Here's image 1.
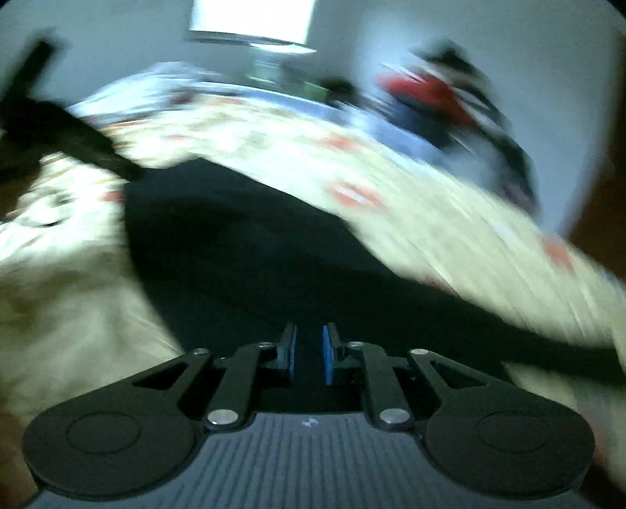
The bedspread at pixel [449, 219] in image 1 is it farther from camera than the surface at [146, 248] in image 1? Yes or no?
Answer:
Yes
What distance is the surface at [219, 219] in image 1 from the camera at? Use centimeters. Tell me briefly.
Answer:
About 31.6 cm from the camera.
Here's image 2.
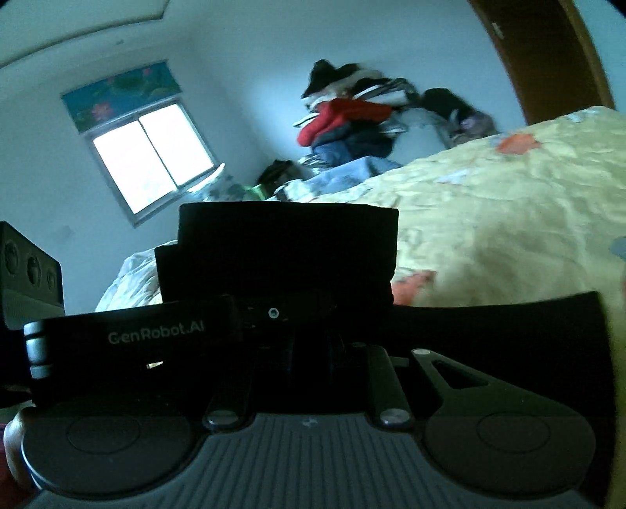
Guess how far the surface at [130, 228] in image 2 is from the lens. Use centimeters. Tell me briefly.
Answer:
About 221.9 cm.
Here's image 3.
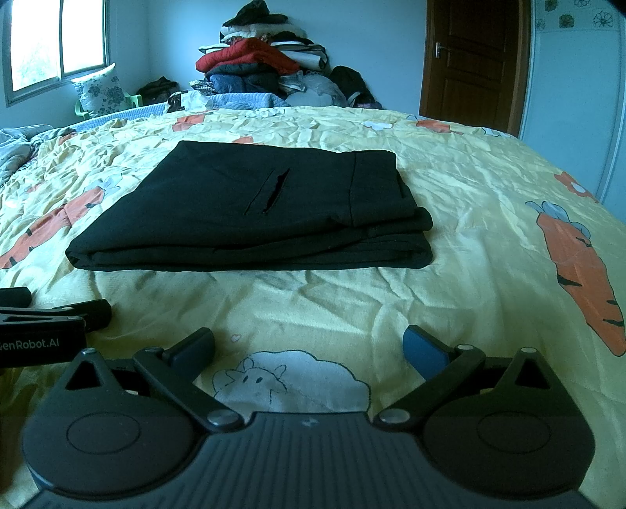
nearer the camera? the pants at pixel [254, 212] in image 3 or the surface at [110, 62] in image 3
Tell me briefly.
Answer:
The pants at pixel [254, 212] in image 3, I think.
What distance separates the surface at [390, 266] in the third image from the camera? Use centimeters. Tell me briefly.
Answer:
Depth: 18.8 cm.
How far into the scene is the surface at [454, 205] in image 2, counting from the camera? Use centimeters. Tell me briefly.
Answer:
The camera is 37.4 cm from the surface at [454, 205] in image 2.
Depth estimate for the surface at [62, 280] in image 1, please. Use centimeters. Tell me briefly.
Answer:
Estimated at 20.8 cm.
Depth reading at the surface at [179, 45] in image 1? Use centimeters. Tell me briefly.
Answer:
Somewhere near 171.8 cm.
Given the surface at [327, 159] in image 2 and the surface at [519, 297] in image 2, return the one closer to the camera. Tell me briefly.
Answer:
That would be the surface at [519, 297] in image 2.
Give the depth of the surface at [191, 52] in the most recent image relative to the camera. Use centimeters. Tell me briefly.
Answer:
216.7 cm.
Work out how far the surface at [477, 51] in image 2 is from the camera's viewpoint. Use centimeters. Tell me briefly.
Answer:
Roughly 153.2 cm from the viewpoint.
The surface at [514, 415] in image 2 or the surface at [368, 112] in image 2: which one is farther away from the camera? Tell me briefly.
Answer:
My answer is the surface at [368, 112] in image 2.
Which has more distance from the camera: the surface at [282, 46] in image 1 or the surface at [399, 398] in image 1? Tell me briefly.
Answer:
The surface at [282, 46] in image 1 is farther.
